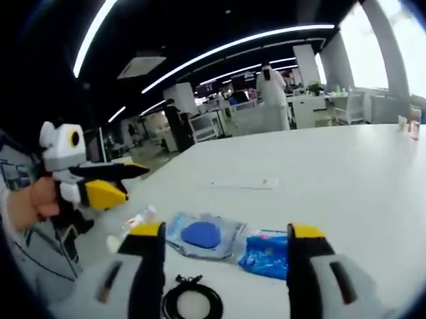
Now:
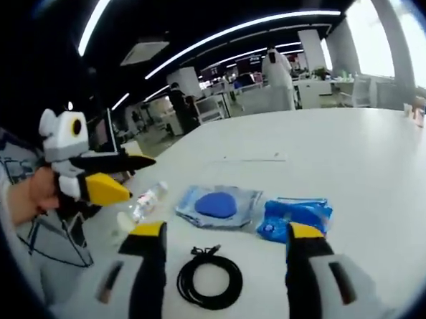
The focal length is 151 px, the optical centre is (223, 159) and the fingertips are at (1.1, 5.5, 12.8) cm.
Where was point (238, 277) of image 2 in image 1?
[219, 304]
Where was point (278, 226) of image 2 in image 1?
[259, 260]
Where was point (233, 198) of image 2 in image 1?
[218, 227]
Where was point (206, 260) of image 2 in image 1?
[190, 288]
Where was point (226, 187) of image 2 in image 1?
[212, 216]
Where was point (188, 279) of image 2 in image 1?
[172, 304]
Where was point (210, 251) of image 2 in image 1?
[193, 280]
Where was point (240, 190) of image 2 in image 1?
[224, 221]
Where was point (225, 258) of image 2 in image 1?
[207, 287]
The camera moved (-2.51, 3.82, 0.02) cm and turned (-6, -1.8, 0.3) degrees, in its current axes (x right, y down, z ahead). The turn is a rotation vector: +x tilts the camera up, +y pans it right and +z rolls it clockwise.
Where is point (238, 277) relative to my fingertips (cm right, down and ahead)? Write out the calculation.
Match in image 1: (219, 304)
Lens distortion: too large to triangulate
Depth ≈ 18.5 cm
Right of the camera ≈ 2.4 cm
Down from the camera ≈ 18.8 cm
Offset = (right, down, depth) - fingertips = (2.4, 18.8, 18.5) - (1.1, 5.5, 12.8) = (1.3, 13.3, 5.7) cm
Is that point where the fingertips would close? no
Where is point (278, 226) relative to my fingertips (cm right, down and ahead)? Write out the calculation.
Match in image 1: (259, 260)
Lens distortion: large, but it has little effect on this depth
With the camera's turn undone = (259, 260) rotated by (6, 1.8, -0.3) degrees = (262, 239)
Shift in x = 262 - 278 = -16 px
Pixels from centre = 262 - 223 = 39 px
Depth = (focal length * move right - pixels from centre * move ahead) / shift = (151 * (-2.51) - 39 * 0.02) / (-16) = (-379.01 - 0.78) / (-16) = -379.79 / (-16) = 23.7 cm
Right of the camera ≈ 9.9 cm
Down from the camera ≈ 12.1 cm
Offset = (right, down, depth) - fingertips = (9.9, 12.1, 23.7) - (1.1, 5.5, 12.8) = (8.8, 6.6, 10.9) cm
Is that point where the fingertips would close? no
